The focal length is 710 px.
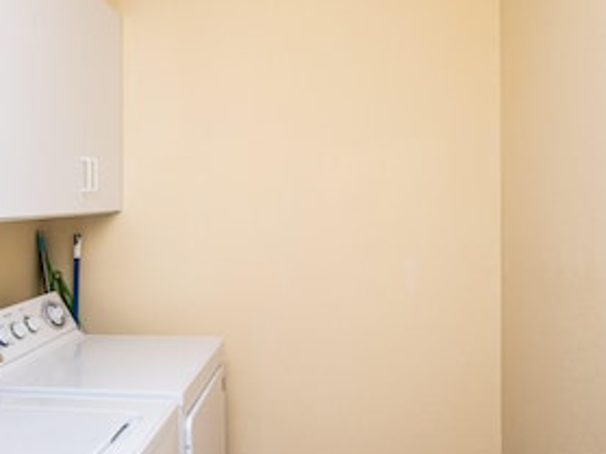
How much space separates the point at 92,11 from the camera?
2433mm

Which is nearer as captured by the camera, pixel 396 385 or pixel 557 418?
pixel 557 418

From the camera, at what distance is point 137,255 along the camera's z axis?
9.23 ft

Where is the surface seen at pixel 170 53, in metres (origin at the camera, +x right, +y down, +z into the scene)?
(-0.54, -0.69, 2.81)

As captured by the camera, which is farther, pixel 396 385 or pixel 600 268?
pixel 396 385

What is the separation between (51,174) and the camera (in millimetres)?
2015

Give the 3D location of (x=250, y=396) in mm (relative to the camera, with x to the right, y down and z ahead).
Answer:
(-216, 670, 2809)

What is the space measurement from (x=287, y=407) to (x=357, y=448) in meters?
0.30

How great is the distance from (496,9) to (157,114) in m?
1.32

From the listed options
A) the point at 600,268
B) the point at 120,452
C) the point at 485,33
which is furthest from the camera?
the point at 485,33

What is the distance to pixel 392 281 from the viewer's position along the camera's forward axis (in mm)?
2812

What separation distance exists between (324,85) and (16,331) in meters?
1.48

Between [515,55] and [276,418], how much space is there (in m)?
1.57

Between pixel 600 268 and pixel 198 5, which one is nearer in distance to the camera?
pixel 600 268

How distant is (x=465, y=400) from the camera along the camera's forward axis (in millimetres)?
2809

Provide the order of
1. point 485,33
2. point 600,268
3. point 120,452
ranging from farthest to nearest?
point 485,33 > point 600,268 > point 120,452

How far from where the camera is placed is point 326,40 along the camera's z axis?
281cm

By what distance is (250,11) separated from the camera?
2812 millimetres

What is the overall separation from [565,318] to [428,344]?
0.79 m

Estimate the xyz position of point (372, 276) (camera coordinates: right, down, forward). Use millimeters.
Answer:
(249, 193, 2813)

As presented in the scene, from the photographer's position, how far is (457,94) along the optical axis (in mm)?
2799

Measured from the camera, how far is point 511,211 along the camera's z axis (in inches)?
104

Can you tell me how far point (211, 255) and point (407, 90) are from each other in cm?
97
